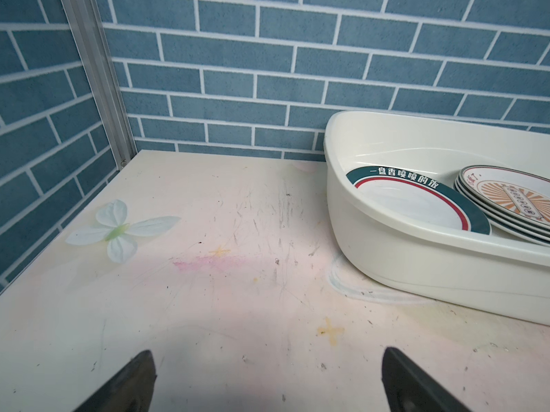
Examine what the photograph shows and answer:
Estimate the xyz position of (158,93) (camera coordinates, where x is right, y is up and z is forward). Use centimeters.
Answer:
(-20.9, 18.5, 41.9)

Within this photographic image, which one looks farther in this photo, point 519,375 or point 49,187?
point 49,187

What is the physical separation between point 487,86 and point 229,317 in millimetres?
556

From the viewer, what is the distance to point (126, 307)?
7.65 inches

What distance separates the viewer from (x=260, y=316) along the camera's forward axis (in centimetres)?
19.9

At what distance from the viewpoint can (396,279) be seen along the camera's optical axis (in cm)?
21.5

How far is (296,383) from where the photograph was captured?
0.521 ft

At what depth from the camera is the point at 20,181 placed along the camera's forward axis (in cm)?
28.1

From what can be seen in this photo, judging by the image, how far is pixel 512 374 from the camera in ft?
0.60

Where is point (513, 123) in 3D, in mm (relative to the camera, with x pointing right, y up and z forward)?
(455, 145, 476)

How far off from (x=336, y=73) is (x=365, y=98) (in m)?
0.07

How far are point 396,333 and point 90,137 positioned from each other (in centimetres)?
50.9

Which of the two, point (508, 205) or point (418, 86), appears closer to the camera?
point (508, 205)

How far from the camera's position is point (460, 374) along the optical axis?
17.8 cm

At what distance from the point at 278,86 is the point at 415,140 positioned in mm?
260

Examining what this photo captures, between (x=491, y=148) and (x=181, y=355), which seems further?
(x=491, y=148)

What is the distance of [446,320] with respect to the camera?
0.704ft
